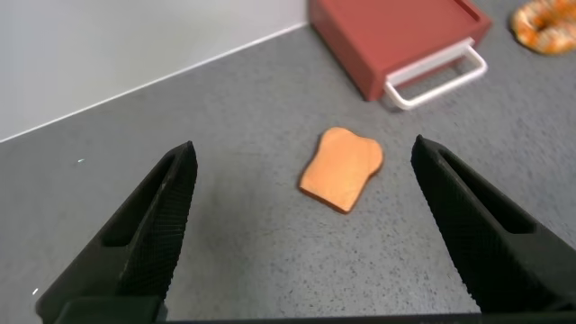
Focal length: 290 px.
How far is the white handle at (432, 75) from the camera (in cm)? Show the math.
True span ≈ 15.3 cm
Edges: (389, 96), (478, 55)
Span in the image = √((478 − 389)² + (96 − 55)²) = 98 px
Depth = focal length × true span ÷ span in the image = 290 × 15.3 ÷ 98 = 45.3 cm
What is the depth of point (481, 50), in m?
0.49
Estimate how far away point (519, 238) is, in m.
0.07
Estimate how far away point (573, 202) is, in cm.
38.2
